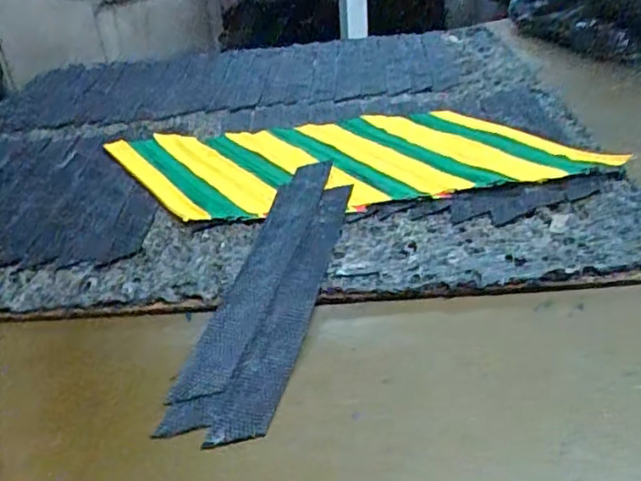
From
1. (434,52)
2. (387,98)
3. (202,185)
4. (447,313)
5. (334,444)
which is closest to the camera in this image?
(334,444)

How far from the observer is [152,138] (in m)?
0.540

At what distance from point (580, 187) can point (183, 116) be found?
14.92 inches

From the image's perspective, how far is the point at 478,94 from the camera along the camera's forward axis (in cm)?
60.2

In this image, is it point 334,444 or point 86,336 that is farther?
point 86,336

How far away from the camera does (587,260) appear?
1.174 ft

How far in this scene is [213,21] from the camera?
8.674 feet

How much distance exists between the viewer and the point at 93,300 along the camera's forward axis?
1.193 ft

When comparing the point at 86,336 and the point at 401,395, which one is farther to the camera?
the point at 86,336

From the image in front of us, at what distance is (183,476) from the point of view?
0.862 feet

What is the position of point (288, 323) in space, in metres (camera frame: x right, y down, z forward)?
(-0.018, 0.046, 0.340)

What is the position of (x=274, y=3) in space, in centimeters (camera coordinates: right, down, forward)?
(-15.4, -79.9, 207.9)

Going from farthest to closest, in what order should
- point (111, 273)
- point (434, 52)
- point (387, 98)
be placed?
1. point (434, 52)
2. point (387, 98)
3. point (111, 273)

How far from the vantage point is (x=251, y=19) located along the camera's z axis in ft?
7.330

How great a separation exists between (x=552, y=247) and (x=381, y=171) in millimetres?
146

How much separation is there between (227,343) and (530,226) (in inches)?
7.89

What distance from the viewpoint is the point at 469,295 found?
0.347 m

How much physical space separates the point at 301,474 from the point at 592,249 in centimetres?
22.1

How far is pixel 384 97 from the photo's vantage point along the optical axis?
1.996 ft

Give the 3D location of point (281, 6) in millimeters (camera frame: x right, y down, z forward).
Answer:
(-130, -778, 2048)

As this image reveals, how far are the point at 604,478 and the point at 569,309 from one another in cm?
10.8

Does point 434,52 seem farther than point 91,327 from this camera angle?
Yes

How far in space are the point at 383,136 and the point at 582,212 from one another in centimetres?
18.0
